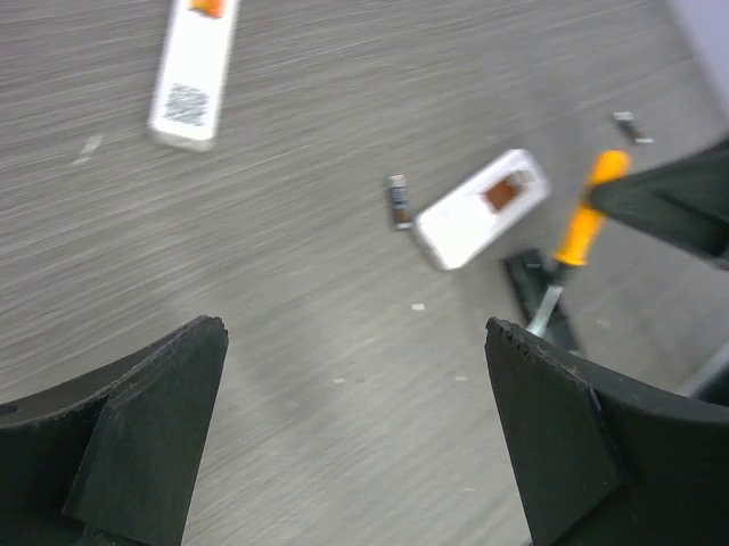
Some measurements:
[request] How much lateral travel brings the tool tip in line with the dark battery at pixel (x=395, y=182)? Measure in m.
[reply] right 0.028
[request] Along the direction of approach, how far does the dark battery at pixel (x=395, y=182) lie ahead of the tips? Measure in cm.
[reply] 19.2
